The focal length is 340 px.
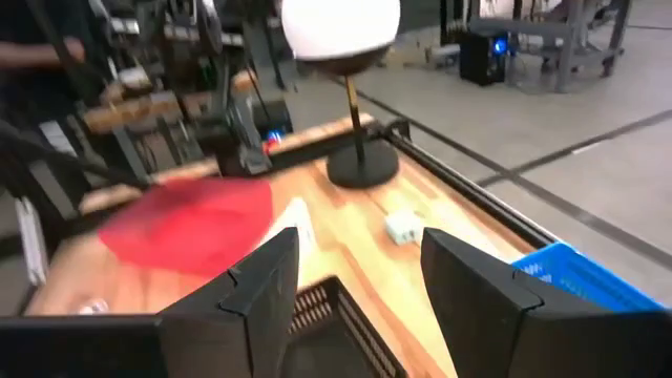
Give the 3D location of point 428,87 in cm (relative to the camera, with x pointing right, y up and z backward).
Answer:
(106.0, 111.4, -382.2)

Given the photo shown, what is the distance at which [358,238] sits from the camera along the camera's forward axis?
0.562 m

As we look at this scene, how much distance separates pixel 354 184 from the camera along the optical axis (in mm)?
677

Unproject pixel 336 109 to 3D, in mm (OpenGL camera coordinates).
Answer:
(24, 842, -3725)

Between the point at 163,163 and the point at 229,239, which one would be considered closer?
the point at 229,239

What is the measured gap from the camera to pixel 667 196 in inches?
69.51

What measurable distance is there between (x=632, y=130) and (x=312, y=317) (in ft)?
9.553

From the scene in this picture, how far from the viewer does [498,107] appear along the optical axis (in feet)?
10.198

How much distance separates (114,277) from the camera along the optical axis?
0.571m

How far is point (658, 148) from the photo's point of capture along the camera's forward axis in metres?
2.128

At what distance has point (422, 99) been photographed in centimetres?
358.3

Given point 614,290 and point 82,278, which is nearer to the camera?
point 614,290

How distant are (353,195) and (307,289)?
11.17 inches

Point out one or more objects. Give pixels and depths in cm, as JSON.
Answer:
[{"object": "bin", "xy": [328, 338], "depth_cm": 41.4}]

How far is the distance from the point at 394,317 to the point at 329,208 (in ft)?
0.866

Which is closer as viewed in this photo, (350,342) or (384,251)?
(350,342)

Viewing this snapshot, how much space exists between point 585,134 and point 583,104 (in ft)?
1.938

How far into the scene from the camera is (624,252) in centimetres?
151.8
